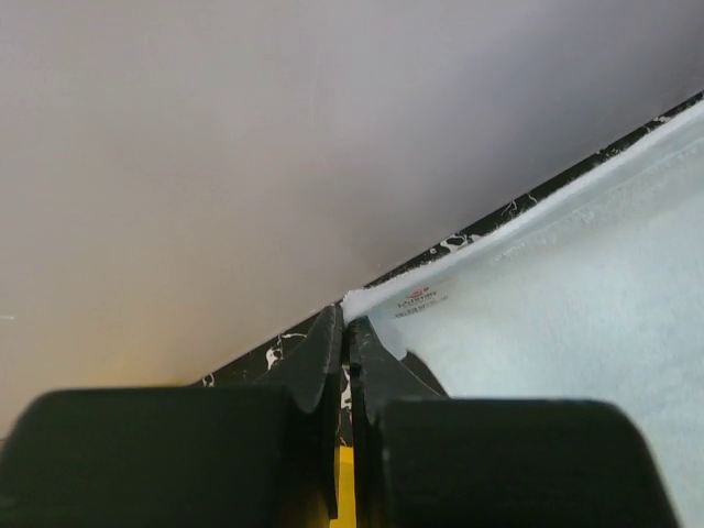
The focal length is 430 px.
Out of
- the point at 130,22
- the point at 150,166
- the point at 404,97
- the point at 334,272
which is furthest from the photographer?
the point at 334,272

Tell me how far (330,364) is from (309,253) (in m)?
0.294

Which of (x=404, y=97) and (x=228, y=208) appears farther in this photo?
(x=228, y=208)

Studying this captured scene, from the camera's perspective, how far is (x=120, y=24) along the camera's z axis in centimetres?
18.8

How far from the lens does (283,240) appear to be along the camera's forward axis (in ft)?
1.164

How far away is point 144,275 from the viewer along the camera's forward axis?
0.328 m

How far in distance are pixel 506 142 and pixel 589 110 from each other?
7.8 cm

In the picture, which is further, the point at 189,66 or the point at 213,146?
the point at 213,146

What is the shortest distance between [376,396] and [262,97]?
0.694 ft

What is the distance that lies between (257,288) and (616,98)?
1.163 ft

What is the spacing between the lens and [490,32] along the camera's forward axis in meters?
0.260

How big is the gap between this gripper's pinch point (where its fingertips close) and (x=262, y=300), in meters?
0.286

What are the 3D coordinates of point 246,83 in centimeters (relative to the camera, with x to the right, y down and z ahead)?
(-5.8, -10.0, 23.1)

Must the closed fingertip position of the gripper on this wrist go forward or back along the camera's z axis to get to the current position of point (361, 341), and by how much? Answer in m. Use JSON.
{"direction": "back", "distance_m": 0.040}

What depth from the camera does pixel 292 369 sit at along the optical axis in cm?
9.1

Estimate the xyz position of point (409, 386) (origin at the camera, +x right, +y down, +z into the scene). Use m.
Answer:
(0.011, 0.023, 0.082)

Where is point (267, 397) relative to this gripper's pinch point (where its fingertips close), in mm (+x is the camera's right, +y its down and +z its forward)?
(-5, -8, -113)

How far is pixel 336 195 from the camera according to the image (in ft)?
1.092

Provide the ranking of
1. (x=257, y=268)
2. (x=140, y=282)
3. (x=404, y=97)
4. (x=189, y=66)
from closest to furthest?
(x=189, y=66) < (x=404, y=97) < (x=140, y=282) < (x=257, y=268)

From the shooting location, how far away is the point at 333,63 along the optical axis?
24.0 cm

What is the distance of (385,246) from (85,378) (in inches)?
12.86

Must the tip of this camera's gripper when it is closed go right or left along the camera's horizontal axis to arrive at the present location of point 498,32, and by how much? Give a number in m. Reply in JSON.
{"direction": "right", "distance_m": 0.092}

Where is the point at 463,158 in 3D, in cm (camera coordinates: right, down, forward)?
(9.0, -9.0, 35.2)

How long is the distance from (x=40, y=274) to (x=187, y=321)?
0.137 m

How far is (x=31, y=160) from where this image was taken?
222 millimetres

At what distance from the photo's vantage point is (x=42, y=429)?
0.032 metres

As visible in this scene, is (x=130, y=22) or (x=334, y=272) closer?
(x=130, y=22)
